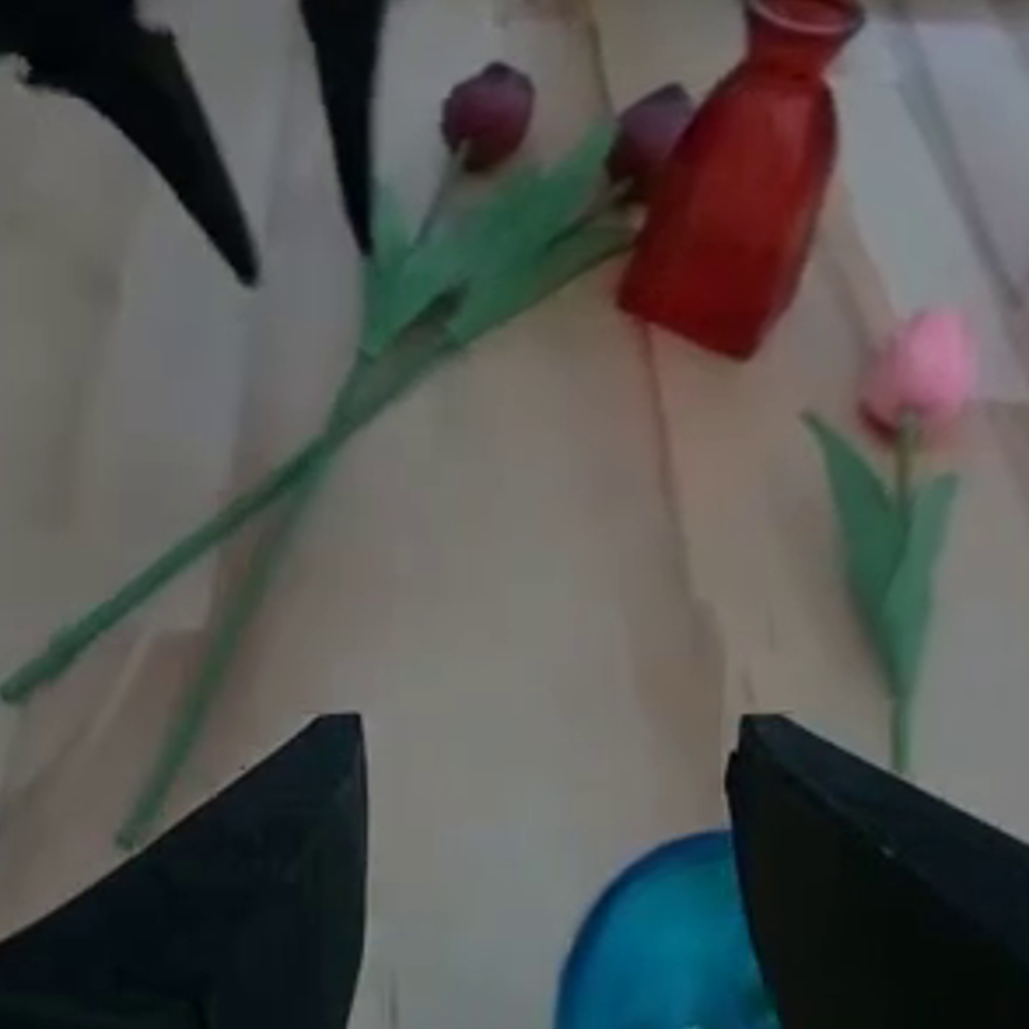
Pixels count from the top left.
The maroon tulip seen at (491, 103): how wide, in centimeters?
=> 3.9
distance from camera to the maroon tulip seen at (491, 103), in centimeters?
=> 43.0
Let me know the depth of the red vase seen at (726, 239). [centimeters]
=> 36.8
